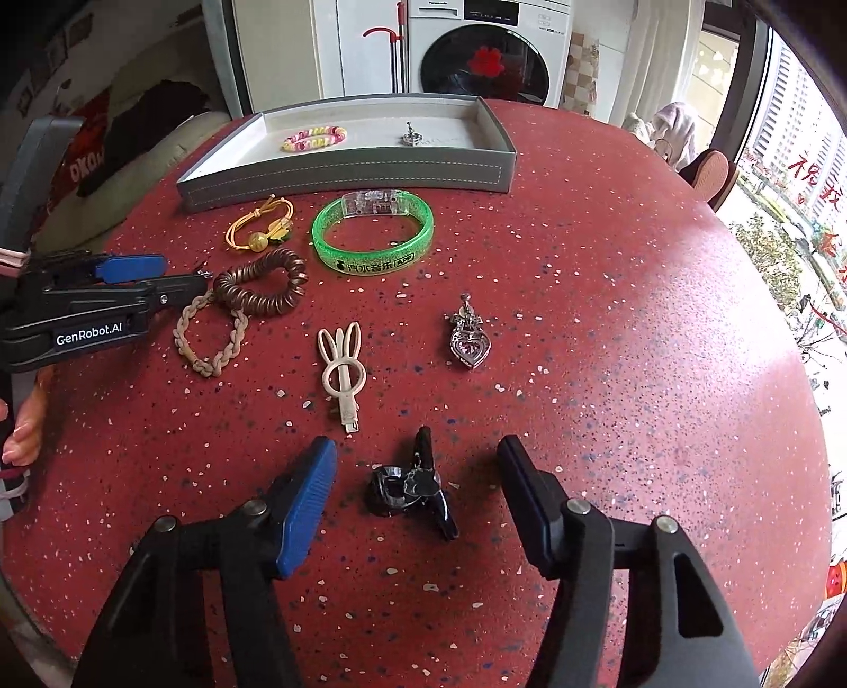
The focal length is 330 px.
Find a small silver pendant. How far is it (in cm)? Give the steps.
Location: (469, 342)
Edge pixels: (450, 338), (481, 326)
Span in the image = sqrt((481 - 450)**2 + (338 - 326)**2) = 33 px
True span ~ 1.6 cm
Depth = focal length * true span / span in the image = 330 * 1.6 / 33 = 16.0 cm
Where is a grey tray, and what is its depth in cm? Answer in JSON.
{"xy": [466, 149], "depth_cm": 19.3}
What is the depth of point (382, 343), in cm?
15.2
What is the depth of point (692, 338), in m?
0.155
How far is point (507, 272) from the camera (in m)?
0.177
